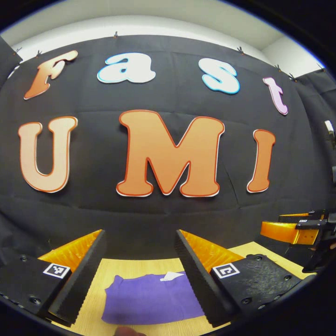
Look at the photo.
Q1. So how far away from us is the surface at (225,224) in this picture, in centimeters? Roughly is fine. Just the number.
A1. 58

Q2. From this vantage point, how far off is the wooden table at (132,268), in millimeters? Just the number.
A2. 520

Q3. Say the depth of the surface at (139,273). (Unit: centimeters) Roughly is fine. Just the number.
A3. 49

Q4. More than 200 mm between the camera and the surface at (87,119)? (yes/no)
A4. Yes.

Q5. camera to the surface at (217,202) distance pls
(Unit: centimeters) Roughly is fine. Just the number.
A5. 56

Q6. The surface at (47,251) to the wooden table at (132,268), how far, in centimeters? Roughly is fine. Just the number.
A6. 42

